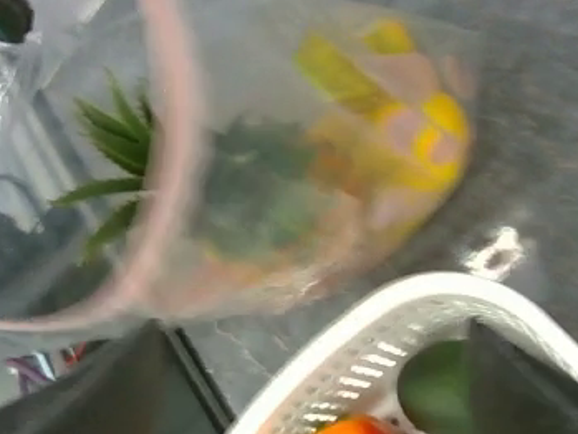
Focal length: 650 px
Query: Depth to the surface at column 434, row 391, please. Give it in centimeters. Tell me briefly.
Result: It's 35.5 cm away.
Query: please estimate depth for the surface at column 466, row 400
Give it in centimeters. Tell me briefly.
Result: The surface at column 466, row 400 sits about 34.3 cm away.
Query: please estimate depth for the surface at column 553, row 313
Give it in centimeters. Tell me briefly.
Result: About 38.3 cm from the camera.
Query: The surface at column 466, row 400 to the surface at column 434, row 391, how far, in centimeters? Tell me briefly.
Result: About 1.9 cm, straight-line.
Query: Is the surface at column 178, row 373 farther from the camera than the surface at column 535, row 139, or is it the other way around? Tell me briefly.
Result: The surface at column 178, row 373, I'd say.
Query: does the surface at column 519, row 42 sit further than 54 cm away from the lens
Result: no
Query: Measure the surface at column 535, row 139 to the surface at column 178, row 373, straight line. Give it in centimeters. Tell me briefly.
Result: Just about 32.1 cm.
